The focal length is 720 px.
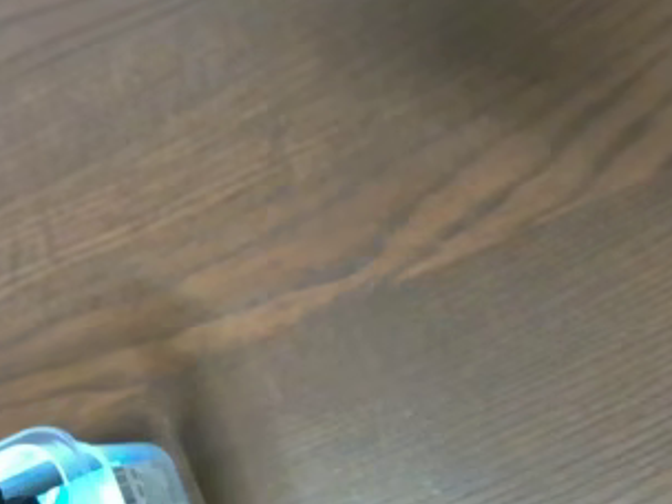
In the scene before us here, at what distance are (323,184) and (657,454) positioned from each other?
0.21m

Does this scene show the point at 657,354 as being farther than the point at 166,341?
No

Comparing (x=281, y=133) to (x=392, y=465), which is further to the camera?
(x=281, y=133)

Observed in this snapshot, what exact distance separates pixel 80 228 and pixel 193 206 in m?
0.07

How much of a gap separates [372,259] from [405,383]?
0.06 metres

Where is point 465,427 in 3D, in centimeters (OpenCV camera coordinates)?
(6.3, 8.5, 33.8)

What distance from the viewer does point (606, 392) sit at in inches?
12.77

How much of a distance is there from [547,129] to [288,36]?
0.486ft

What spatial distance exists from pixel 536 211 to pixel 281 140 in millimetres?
138

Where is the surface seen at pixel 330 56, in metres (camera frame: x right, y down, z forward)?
(-0.002, -0.104, 0.391)

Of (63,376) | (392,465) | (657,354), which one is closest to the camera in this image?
(657,354)

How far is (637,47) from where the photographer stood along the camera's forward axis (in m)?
0.35

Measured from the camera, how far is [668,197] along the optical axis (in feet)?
1.09

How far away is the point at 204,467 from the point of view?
0.37 m

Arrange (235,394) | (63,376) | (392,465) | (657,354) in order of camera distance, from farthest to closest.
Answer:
1. (63,376)
2. (235,394)
3. (392,465)
4. (657,354)

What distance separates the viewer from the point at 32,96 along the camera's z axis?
0.43 m

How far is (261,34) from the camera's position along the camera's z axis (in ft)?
1.32

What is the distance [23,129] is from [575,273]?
316 mm

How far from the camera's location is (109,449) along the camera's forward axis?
348 millimetres

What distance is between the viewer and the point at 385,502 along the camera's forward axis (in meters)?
0.34

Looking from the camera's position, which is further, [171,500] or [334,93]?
[334,93]

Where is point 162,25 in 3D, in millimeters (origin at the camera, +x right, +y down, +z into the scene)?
(-96, -126, 419)

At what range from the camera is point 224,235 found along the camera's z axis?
38.7cm
